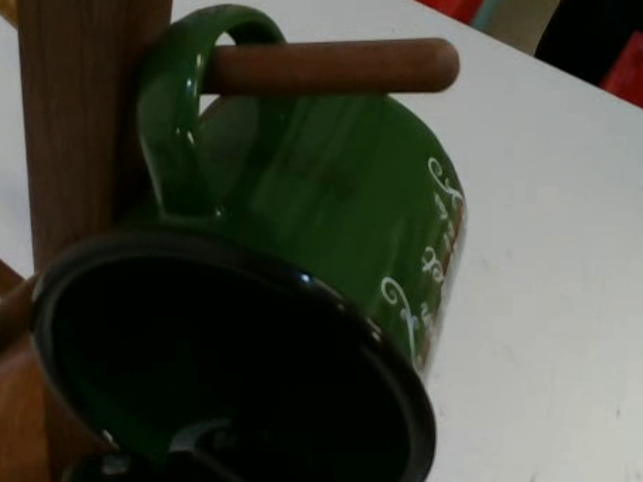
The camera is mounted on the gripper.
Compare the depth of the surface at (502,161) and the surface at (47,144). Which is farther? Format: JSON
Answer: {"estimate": "surface at (502,161)"}
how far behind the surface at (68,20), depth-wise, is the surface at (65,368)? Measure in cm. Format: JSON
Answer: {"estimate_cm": 5.7}
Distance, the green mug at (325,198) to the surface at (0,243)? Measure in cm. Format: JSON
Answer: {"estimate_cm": 32.8}
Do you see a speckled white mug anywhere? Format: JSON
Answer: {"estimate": false}
